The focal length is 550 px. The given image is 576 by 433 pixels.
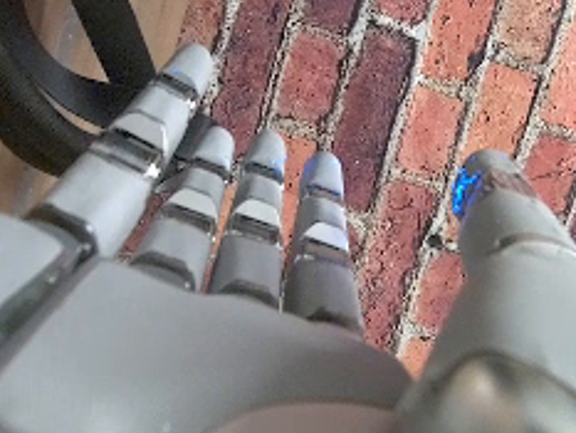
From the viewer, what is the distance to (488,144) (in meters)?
0.591

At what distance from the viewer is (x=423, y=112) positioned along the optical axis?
0.585 meters

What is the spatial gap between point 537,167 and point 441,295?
6.63 inches

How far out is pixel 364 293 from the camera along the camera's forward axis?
2.041 ft

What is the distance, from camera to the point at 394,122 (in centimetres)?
58.8

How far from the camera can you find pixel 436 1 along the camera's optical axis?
565 millimetres

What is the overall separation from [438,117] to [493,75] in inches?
2.78

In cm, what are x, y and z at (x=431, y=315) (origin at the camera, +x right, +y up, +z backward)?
(16.3, -10.1, -62.9)

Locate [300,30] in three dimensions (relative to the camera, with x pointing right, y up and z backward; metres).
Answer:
(0.014, 0.184, -0.573)

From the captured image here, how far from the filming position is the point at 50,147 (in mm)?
236

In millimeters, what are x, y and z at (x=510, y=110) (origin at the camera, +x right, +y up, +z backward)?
(241, 108, -582)

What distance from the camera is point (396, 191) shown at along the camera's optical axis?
1.974ft

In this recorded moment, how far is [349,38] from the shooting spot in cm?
57.3

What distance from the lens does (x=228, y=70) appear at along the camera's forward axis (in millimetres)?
581

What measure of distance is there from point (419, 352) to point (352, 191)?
0.188m

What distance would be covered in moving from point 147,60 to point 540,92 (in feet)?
1.492
